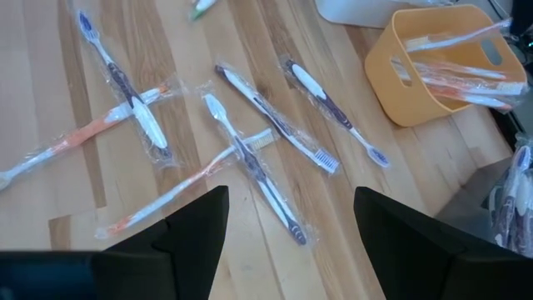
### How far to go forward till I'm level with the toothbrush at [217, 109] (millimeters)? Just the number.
184

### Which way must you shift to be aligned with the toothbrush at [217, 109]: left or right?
left

